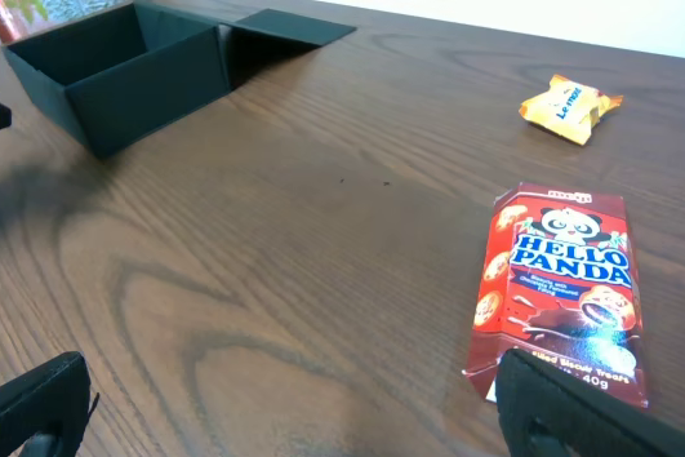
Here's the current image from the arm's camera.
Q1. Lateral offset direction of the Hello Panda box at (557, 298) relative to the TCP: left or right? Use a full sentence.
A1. In this image, the Hello Panda box at (557, 298) sits on the gripper's right.

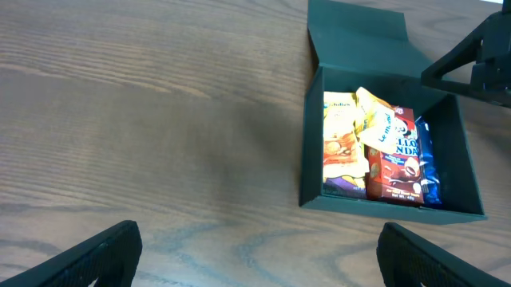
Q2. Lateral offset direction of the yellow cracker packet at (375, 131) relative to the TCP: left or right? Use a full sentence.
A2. In this image, the yellow cracker packet at (375, 131) sits on the gripper's right.

